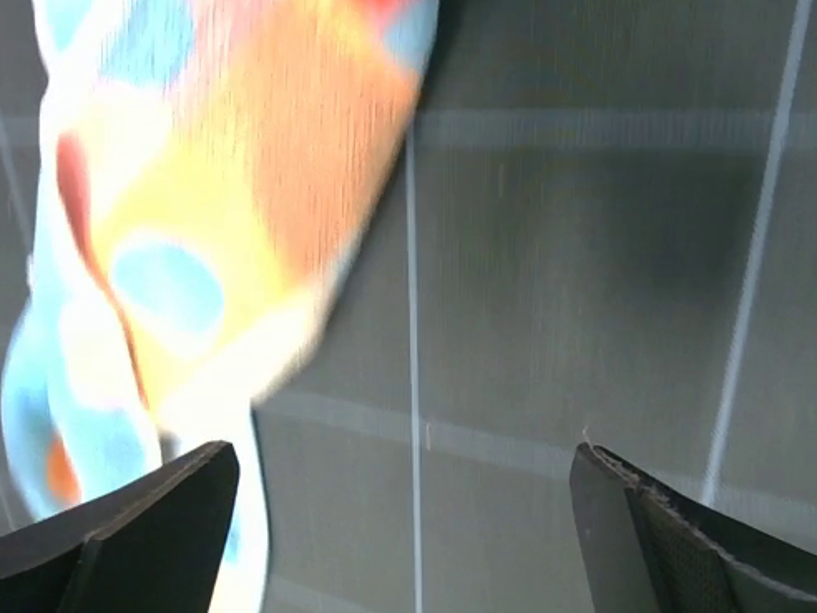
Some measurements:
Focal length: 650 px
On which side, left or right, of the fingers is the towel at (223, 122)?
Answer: Left
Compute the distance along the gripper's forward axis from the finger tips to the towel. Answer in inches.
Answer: 4.1 inches
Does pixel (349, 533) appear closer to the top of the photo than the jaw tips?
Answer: No
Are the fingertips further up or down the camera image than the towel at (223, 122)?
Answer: Down
